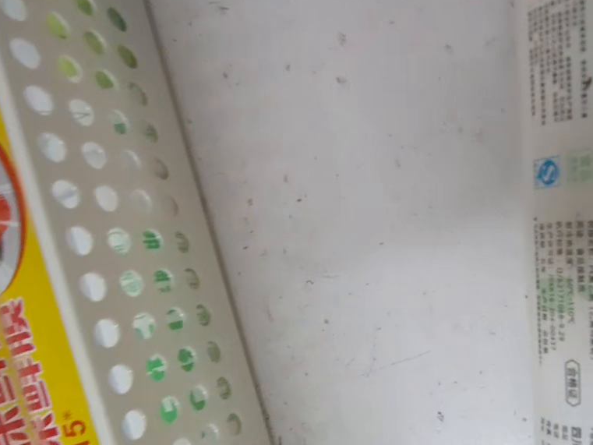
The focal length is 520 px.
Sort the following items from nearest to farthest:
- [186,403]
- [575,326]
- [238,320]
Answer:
[575,326]
[186,403]
[238,320]

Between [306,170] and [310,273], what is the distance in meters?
0.042

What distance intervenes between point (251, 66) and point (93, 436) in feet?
0.528

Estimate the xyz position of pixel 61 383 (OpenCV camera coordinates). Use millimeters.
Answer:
(-92, 64, 251)

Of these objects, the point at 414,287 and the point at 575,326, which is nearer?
the point at 575,326

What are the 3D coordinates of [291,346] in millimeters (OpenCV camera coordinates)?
(-1, 52, 243)

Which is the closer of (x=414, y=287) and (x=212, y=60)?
(x=414, y=287)

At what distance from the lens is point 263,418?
9.58 inches

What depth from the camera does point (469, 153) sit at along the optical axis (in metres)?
0.207

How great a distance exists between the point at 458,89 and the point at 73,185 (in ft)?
0.457

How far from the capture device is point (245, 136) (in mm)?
256

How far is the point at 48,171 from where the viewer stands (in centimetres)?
19.5

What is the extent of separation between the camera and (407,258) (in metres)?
0.218

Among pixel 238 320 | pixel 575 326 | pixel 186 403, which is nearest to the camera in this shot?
pixel 575 326

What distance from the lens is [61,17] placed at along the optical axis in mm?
228

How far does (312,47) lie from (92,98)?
8.4 cm

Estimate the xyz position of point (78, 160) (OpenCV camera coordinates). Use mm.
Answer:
(-67, -17, 207)

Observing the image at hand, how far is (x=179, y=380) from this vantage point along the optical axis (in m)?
0.210

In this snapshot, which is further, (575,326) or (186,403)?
(186,403)

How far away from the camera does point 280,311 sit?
0.246 metres

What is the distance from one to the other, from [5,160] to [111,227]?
0.266 ft

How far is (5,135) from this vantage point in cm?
26.6
